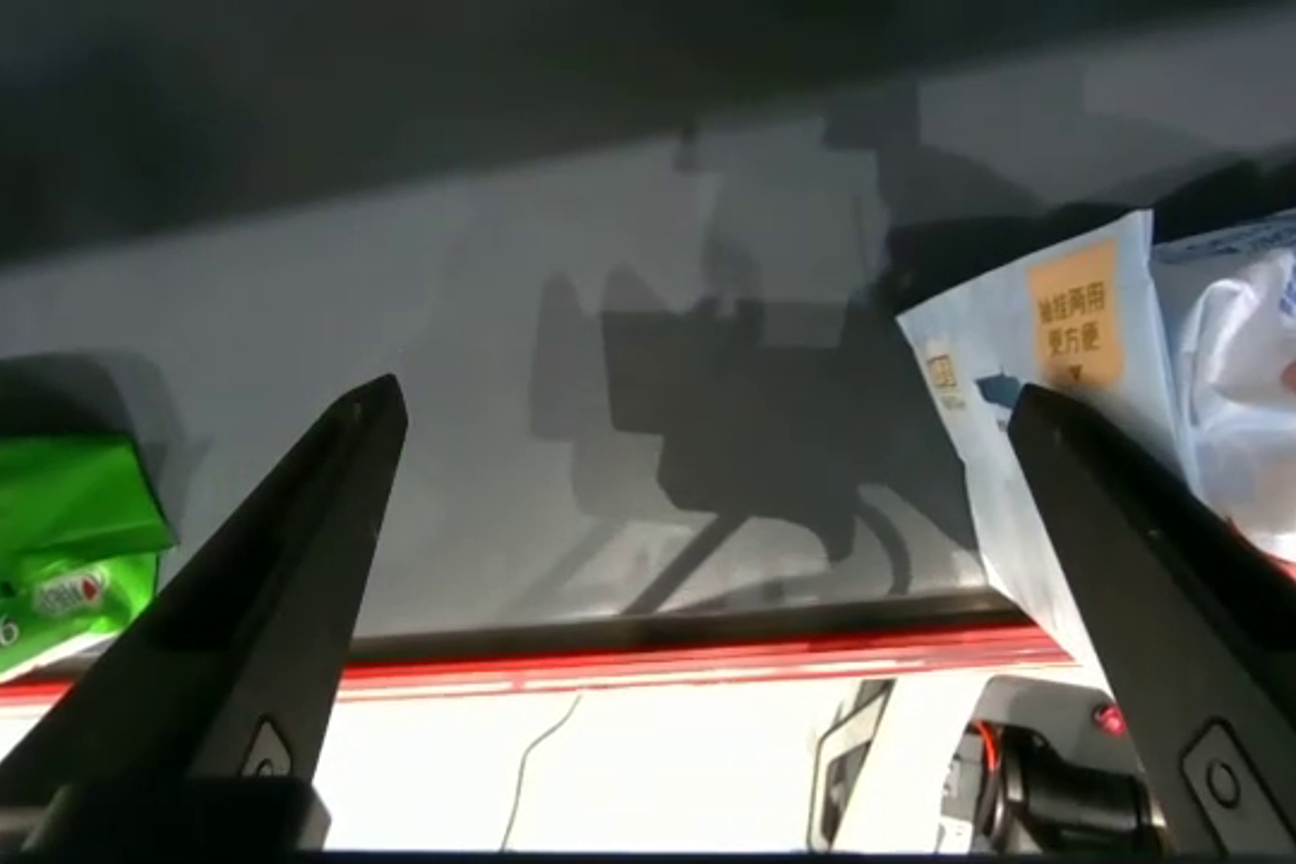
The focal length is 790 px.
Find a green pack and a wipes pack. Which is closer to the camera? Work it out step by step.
Green pack: pixel (8, 565), depth ~ 20.9 cm
Wipes pack: pixel (1244, 411), depth ~ 9.8 cm
Compare the depths: 9.8 < 20.9
Closer to the camera: wipes pack
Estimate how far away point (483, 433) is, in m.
0.23
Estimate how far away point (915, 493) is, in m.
0.20
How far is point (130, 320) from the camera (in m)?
0.26
